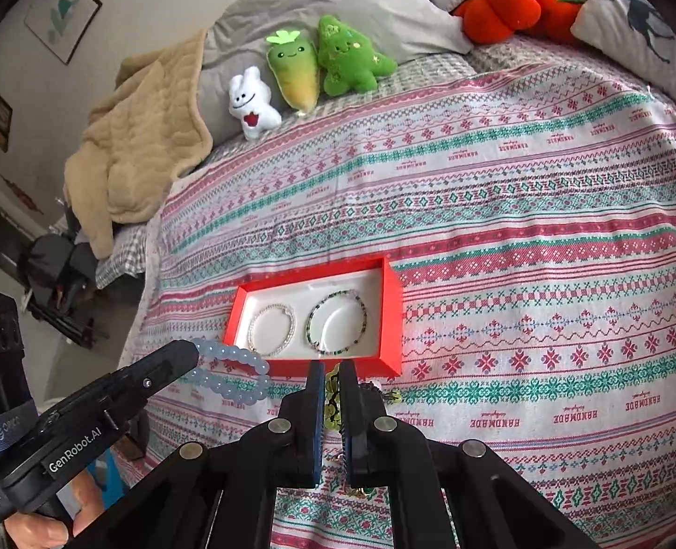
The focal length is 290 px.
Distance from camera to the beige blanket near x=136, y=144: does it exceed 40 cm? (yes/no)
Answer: Yes.
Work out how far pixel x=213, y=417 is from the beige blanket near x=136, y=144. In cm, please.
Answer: The distance is about 100.8 cm.
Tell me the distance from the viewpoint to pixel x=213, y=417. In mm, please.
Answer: About 307 mm from the camera.
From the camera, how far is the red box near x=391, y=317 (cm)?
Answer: 23.7 cm or so.
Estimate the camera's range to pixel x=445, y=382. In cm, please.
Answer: About 20.8 cm.
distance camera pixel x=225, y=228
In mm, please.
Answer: The depth is 516 mm.
